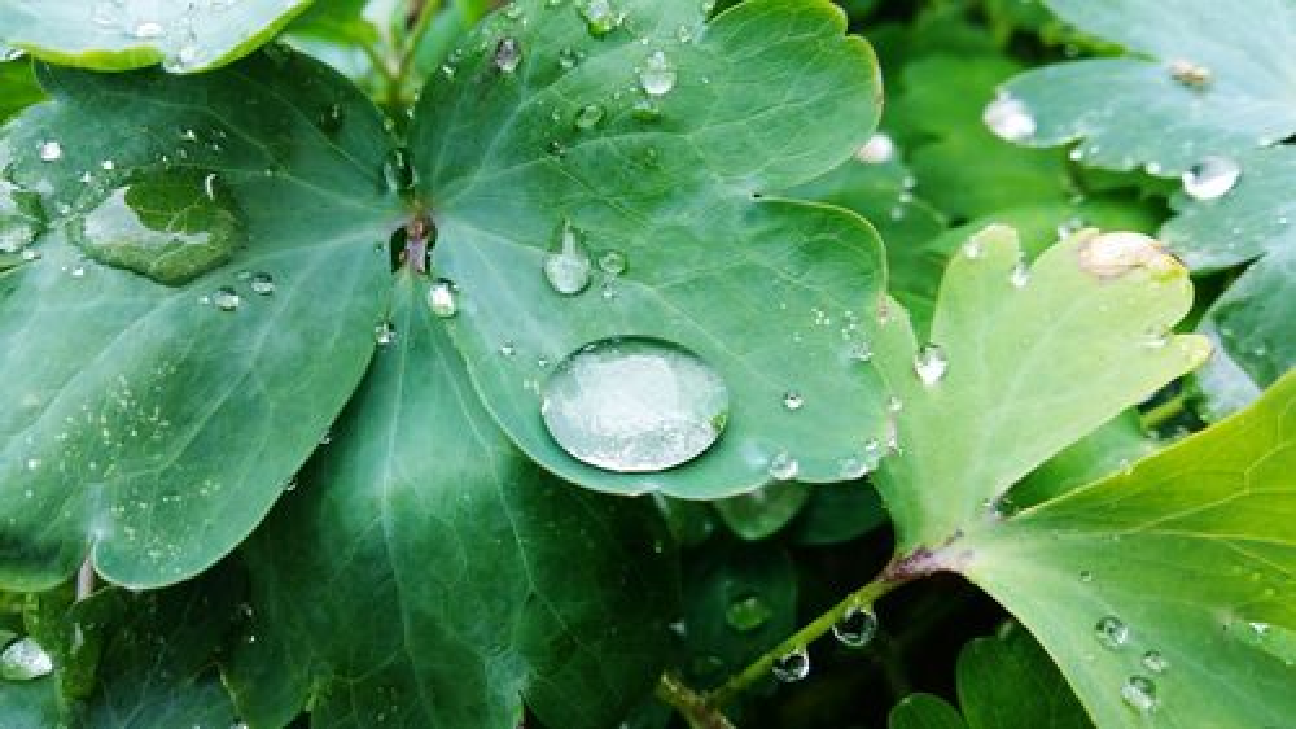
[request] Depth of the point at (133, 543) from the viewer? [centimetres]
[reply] 9.8 cm.
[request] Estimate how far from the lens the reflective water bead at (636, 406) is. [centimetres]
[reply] 9.8 cm.
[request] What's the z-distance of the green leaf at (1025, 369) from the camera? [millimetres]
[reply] 103 mm.
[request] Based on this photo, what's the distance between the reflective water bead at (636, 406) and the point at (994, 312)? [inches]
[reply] 0.8 in.
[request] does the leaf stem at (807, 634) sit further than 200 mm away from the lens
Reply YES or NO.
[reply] NO.
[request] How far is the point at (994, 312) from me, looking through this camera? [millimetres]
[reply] 104 mm.
